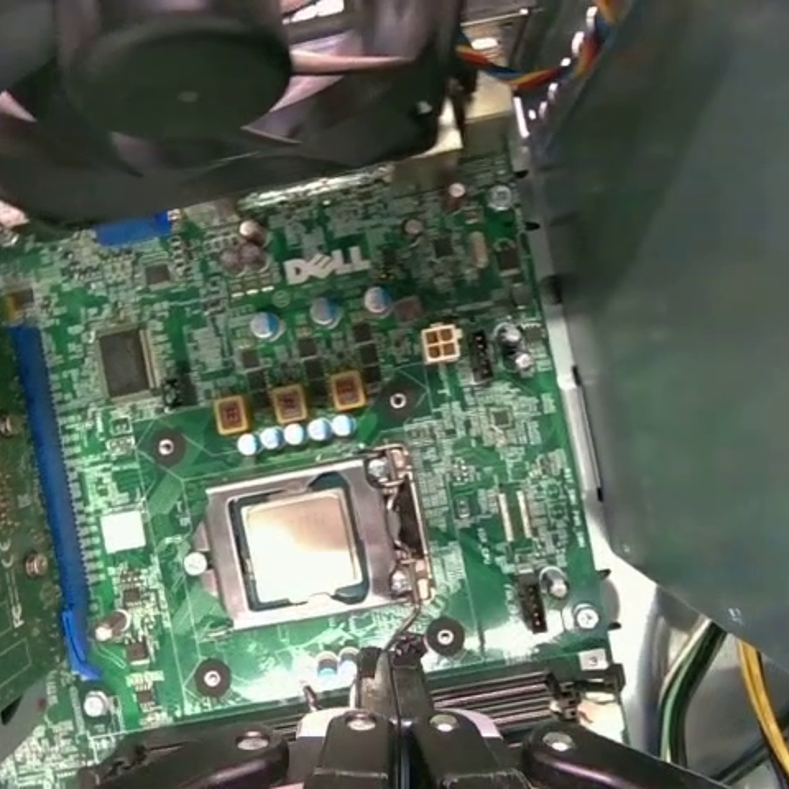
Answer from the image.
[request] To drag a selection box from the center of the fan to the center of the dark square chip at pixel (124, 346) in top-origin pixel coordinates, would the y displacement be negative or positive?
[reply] positive
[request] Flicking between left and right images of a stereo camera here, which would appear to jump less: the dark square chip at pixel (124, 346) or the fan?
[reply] the dark square chip
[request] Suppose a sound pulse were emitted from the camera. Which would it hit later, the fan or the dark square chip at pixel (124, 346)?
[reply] the dark square chip
